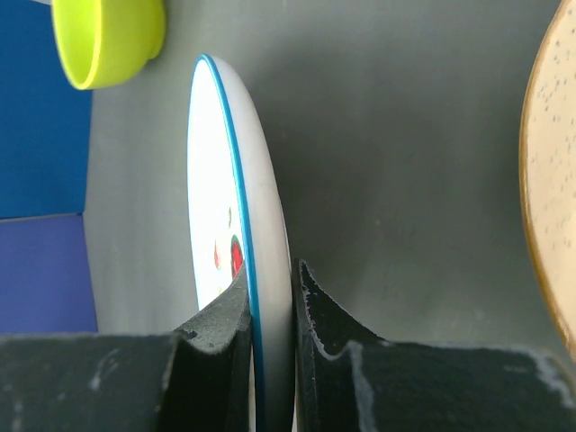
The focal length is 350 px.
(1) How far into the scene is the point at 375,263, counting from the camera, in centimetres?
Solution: 17.0 cm from the camera.
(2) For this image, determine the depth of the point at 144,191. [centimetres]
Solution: 35.6 cm from the camera.
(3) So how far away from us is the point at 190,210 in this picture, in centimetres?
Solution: It's 25.8 cm away.
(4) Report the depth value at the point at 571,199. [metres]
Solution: Close to 0.094 m.
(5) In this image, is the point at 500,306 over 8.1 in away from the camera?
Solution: no
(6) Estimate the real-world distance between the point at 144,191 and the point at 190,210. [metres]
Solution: Approximately 0.125 m.
